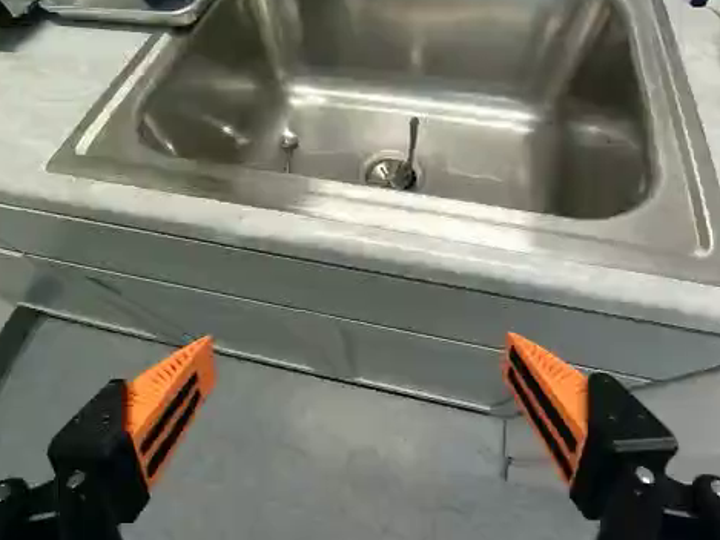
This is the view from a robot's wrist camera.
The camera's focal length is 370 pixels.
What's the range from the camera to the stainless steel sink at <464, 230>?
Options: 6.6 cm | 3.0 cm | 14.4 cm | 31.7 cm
31.7 cm

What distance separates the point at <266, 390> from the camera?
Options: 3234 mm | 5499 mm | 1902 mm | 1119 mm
1119 mm

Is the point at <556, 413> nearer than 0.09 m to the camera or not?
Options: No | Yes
No

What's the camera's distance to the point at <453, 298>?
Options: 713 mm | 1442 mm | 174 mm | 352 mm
352 mm

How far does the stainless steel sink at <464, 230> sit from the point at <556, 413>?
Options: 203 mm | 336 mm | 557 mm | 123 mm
203 mm

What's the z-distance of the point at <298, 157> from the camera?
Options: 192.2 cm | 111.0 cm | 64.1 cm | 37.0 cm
64.1 cm

